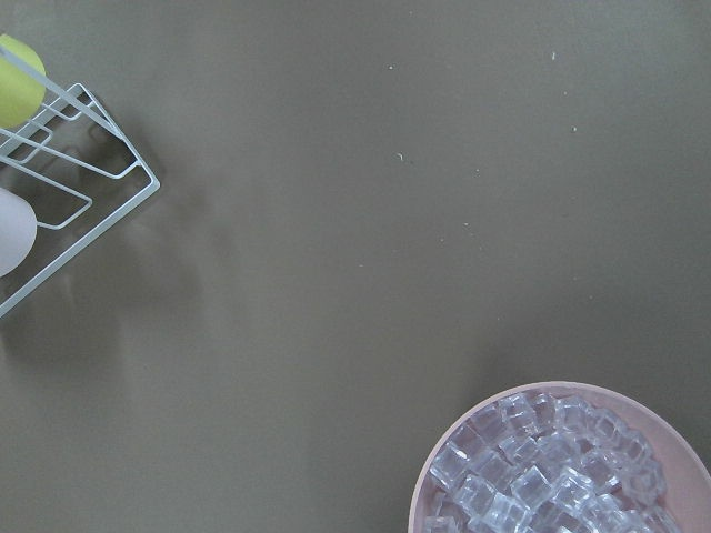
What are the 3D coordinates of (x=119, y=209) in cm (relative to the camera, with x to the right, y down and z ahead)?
(-21.7, -5.5, 47.3)

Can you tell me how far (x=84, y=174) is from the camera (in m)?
0.49

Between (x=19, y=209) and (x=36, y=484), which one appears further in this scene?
(x=36, y=484)

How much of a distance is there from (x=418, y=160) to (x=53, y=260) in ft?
1.14

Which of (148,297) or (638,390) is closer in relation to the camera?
(638,390)

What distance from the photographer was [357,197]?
1.526 ft

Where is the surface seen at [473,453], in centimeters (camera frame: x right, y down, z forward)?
(8.3, 12.9, 36.3)

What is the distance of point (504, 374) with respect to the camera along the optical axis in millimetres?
434

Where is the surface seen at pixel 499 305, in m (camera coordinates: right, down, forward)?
(0.122, 0.031, 0.442)

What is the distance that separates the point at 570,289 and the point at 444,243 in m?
0.11

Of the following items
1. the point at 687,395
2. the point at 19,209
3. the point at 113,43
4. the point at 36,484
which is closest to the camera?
the point at 19,209

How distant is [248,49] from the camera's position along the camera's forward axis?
49.3cm

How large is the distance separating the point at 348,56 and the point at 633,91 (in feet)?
0.84

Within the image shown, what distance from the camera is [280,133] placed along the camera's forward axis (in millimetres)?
479

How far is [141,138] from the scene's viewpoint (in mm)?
491

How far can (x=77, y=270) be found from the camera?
0.48 meters

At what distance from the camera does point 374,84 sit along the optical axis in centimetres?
47.7

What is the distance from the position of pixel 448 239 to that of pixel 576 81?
7.20 inches

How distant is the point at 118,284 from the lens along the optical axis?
0.47 m

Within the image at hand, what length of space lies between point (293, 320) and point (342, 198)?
4.64 inches

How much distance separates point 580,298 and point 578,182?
0.10 meters

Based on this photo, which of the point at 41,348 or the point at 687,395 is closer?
the point at 687,395

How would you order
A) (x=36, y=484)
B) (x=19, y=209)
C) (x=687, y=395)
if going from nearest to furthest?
1. (x=19, y=209)
2. (x=687, y=395)
3. (x=36, y=484)
